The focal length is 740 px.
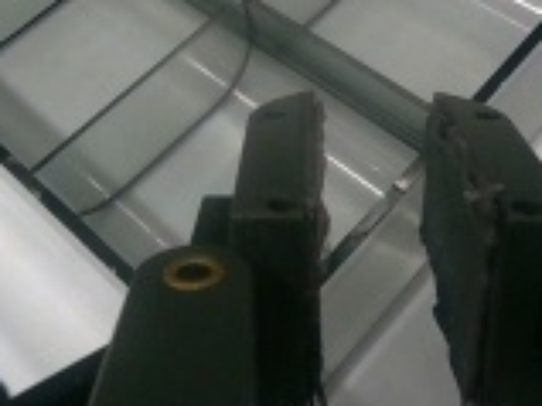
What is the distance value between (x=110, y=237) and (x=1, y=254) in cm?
2.5

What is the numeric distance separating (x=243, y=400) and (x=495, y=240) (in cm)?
2.9

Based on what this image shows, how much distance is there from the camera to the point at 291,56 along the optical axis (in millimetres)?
161

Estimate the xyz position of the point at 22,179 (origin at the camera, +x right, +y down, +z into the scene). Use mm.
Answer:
(-39, -4, 117)

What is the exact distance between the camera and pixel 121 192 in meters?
0.163

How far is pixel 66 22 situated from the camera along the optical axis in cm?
19.1

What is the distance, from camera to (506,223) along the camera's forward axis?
70 mm

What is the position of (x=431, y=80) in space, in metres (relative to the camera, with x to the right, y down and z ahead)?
(0.037, -0.029, 0.169)

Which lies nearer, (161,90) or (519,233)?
(519,233)

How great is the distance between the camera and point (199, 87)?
0.175 m

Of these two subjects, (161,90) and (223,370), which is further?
(161,90)

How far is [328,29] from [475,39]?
0.036m

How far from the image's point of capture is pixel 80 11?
192 mm

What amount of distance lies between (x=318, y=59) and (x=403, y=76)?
2.7 cm

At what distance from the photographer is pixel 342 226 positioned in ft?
0.505

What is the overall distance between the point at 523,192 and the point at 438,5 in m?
0.117

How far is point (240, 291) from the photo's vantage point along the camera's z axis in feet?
0.228

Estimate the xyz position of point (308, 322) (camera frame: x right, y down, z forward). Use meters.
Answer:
(0.004, 0.012, 0.079)

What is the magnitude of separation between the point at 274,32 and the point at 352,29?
0.029 metres

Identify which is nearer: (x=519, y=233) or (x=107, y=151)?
(x=519, y=233)

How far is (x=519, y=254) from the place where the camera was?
71 millimetres
